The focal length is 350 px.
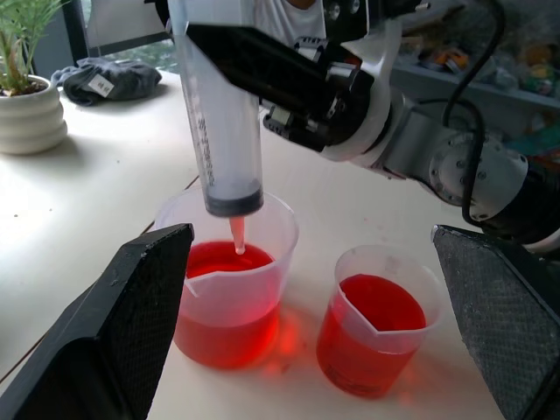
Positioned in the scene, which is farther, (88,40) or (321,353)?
(88,40)

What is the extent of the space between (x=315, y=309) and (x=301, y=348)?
0.041 meters

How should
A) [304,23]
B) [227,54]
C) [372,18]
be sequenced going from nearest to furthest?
[227,54] → [372,18] → [304,23]

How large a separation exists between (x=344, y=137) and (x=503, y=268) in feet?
0.493

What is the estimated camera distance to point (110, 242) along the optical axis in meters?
0.336

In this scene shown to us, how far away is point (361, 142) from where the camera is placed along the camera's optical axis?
8.41 inches

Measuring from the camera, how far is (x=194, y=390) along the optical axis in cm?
23.4

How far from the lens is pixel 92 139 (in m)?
0.486

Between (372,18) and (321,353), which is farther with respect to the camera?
(321,353)

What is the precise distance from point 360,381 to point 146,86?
60.6 centimetres

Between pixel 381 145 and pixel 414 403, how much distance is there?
0.620 feet

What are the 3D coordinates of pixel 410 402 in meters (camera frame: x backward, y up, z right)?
(-0.251, -0.141, 0.096)

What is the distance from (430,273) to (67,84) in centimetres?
58.6

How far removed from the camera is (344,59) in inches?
7.32

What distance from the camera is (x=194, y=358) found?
238mm

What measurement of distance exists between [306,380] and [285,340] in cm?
3.5

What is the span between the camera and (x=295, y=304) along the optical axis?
0.306 m

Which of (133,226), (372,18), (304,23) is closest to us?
(372,18)

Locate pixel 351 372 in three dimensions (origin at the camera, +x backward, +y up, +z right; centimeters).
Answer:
(-23.1, -10.8, 4.8)

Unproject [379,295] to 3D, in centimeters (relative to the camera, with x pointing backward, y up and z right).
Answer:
(-25.6, -6.2, 7.4)

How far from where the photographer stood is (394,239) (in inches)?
15.60

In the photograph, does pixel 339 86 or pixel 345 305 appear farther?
pixel 345 305

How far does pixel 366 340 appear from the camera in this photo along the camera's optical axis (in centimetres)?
20.7
